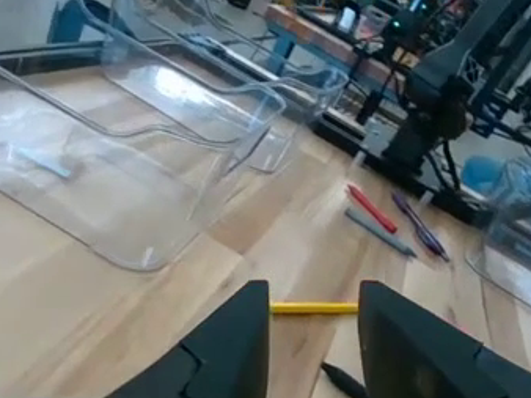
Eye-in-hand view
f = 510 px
The arm's lateral step to align the jaws with the yellow pencil is 32 millimeters right.
The gripper's remaining advance to be level with the yellow pencil is 240 millimeters.
